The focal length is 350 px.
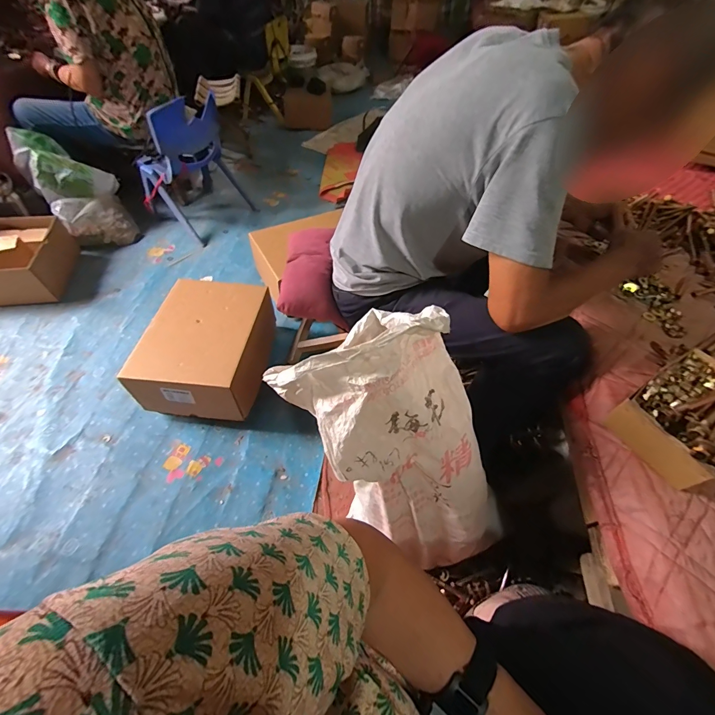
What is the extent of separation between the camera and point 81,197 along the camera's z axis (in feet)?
4.468

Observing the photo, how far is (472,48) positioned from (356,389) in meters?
0.561

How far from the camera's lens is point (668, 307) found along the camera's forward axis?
712 mm

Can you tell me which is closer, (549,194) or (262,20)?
(549,194)

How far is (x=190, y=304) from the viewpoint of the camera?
3.356ft

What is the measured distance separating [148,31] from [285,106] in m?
1.233

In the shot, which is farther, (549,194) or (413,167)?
(413,167)

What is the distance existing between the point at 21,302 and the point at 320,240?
1100 mm

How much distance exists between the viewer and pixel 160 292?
1.333 meters

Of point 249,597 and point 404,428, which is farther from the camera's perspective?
point 404,428

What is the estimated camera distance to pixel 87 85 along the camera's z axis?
4.074ft

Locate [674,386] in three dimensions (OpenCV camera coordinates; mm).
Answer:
(471, 43, 515)

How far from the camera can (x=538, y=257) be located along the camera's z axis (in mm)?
517

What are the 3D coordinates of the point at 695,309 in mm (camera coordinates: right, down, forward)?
(699, -99, 717)

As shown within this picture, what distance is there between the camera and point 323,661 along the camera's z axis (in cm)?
19.5

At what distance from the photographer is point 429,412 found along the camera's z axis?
1.619ft

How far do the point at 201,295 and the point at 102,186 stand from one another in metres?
0.810

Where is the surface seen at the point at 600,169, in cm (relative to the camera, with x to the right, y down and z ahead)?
(41.6, -32.1, 59.3)

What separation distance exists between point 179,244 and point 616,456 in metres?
1.623

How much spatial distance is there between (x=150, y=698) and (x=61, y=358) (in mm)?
1342

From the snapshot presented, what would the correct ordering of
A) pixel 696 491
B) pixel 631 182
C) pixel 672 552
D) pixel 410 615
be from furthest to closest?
pixel 631 182 → pixel 696 491 → pixel 672 552 → pixel 410 615

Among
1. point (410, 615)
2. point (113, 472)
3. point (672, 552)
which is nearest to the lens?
point (410, 615)

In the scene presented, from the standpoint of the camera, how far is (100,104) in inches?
51.35
